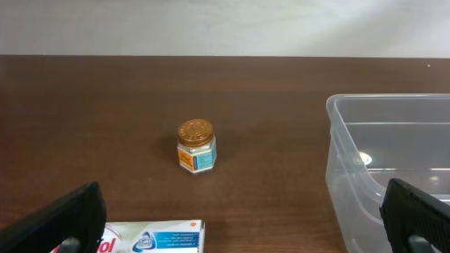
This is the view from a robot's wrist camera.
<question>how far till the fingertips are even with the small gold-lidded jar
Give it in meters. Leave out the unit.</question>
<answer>0.192</answer>
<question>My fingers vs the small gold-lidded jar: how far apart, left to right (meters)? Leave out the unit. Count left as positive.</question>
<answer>+0.055</answer>
